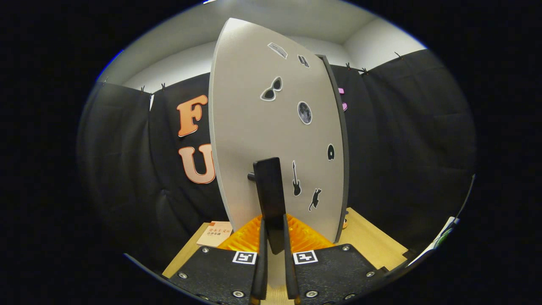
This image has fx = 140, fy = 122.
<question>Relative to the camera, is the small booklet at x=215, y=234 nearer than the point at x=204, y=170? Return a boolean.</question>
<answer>True</answer>
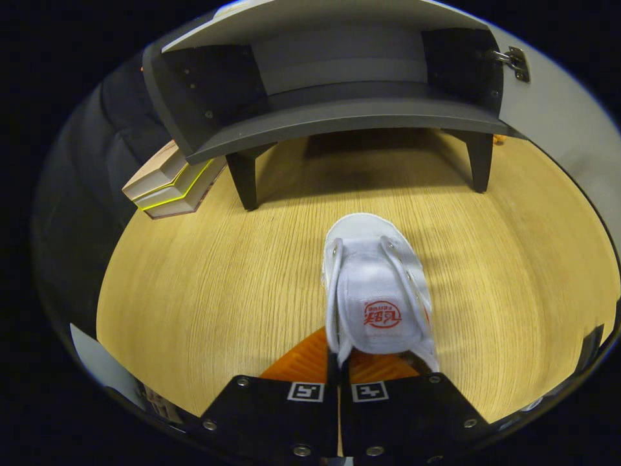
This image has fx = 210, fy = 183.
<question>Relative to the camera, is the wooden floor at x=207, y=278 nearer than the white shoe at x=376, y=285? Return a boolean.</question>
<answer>False</answer>
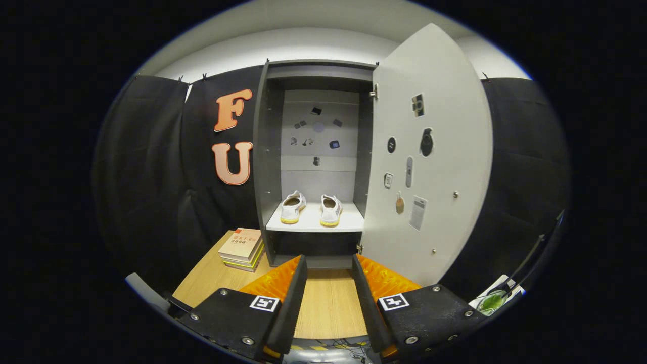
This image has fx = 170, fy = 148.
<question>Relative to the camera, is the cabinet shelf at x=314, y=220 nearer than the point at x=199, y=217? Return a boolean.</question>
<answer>True</answer>
